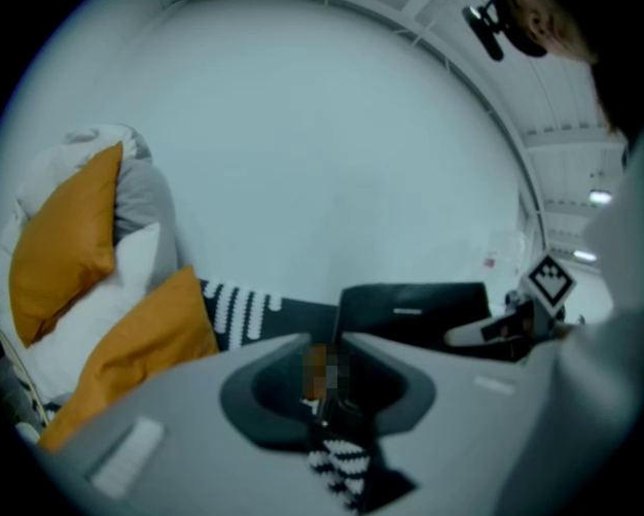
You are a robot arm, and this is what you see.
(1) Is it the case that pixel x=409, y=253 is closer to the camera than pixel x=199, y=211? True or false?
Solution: false
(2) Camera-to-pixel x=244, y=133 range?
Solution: 458mm
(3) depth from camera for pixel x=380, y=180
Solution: 612mm
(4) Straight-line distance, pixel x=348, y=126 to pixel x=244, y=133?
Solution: 420mm
